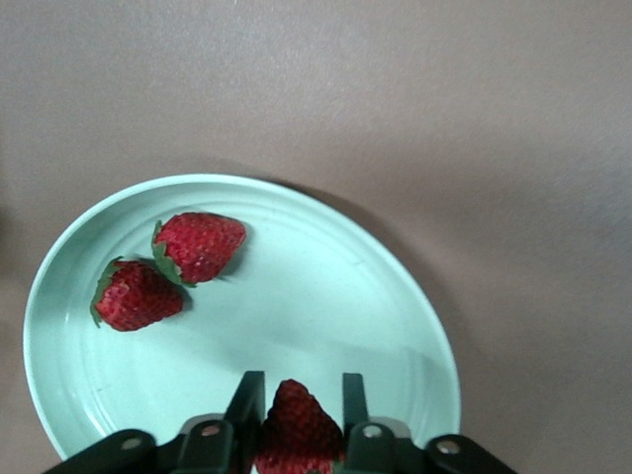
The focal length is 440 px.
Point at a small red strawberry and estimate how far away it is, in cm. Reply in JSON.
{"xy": [196, 243], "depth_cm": 17.3}
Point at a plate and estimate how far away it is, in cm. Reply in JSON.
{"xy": [312, 305], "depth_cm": 19.7}
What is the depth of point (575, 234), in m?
0.176
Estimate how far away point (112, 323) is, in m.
0.184
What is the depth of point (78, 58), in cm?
18.7
